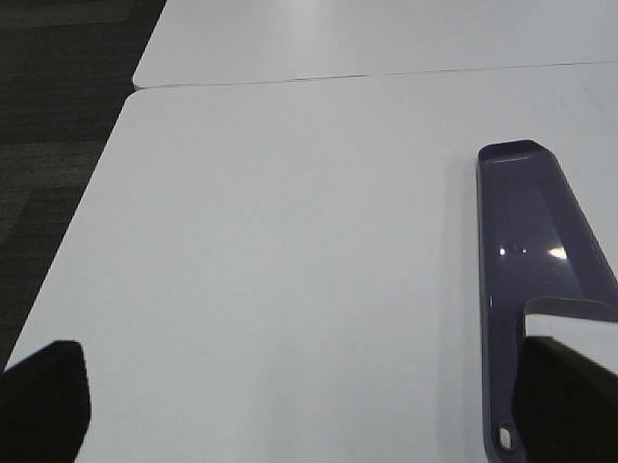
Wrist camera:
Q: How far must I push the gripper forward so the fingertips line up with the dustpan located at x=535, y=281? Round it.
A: 0.30m.
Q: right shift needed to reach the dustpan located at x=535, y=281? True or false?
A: True.
